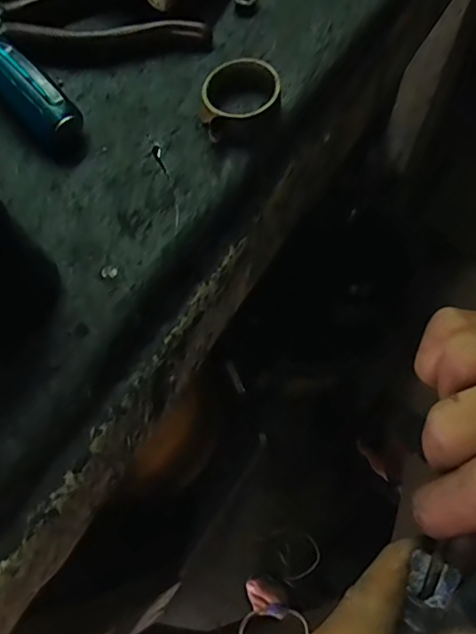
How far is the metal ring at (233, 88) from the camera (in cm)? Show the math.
Endpoints: (242, 57), (242, 137)
True size ≈ 4.5 cm
Apparent size = 137 - 57 = 80 px
Focal length ≈ 510 px
Distance = focal length × true size / apparent size = 510 × 4.5 / 80 = 28.7 cm
